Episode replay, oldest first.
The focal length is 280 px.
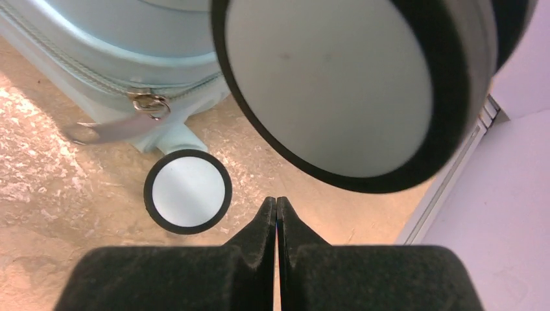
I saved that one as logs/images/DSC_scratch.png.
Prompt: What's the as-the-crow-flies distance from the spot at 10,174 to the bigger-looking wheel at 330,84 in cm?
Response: It's about 22.7 centimetres.

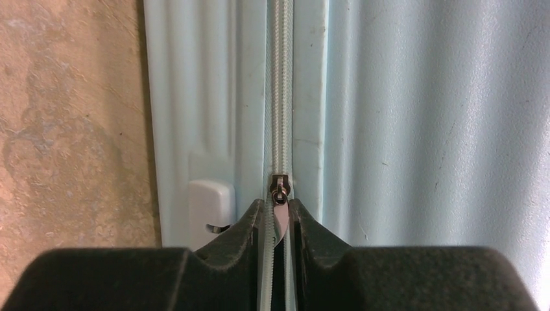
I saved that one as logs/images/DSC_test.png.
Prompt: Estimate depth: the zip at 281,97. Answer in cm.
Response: It's about 13.4 centimetres away.

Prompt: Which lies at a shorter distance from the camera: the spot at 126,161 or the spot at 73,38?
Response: The spot at 73,38.

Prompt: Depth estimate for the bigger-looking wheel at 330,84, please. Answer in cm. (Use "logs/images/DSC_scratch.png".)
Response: I'd estimate 5.3 centimetres.

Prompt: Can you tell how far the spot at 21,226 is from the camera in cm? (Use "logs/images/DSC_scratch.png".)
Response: The camera is 17.7 centimetres from the spot at 21,226.

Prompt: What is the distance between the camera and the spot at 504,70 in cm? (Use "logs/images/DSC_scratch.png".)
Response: It's roughly 44.1 centimetres from the lens.

